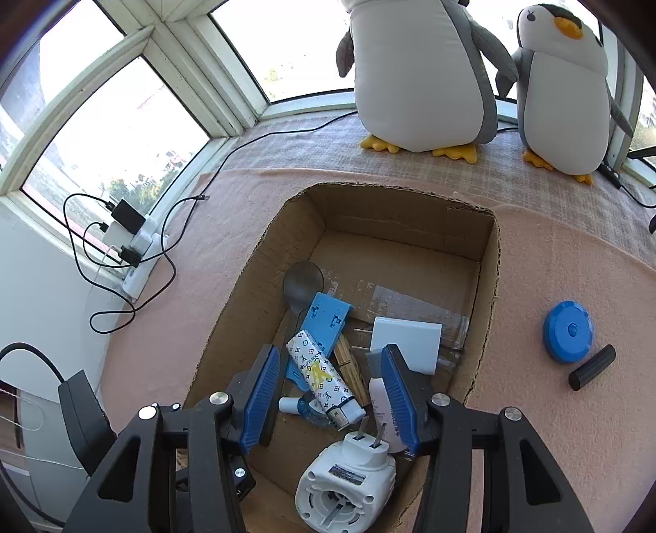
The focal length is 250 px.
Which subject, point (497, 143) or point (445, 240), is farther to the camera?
point (497, 143)

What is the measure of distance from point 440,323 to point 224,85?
0.571 m

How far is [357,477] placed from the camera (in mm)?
109

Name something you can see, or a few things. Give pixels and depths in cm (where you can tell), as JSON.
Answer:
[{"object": "grey spoon", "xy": [303, 282], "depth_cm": 21.9}, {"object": "white charger", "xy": [405, 340], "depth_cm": 15.7}, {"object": "patterned tube", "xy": [315, 369], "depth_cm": 17.3}, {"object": "black cylinder", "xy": [592, 367]}, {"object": "open cardboard box", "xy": [410, 229], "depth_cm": 20.0}, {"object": "blue round lid", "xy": [567, 335]}]

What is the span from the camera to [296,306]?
21.6 cm

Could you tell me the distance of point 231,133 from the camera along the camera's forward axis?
47.9 centimetres

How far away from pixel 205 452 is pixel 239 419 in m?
0.018

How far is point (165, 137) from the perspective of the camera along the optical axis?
15.49 inches

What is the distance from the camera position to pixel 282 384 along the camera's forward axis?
20.3 centimetres

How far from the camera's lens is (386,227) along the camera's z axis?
0.213 metres

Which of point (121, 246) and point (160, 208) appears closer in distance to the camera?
point (121, 246)

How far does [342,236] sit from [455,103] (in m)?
0.193

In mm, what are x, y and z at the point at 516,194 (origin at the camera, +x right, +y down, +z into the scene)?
(197, -96, 200)

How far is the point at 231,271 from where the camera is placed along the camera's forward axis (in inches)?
11.45

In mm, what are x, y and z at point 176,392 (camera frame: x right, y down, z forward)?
(-185, 130, 248)

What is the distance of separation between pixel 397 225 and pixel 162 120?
0.540 metres

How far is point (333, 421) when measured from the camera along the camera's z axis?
154mm

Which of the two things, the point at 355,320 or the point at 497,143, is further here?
the point at 497,143
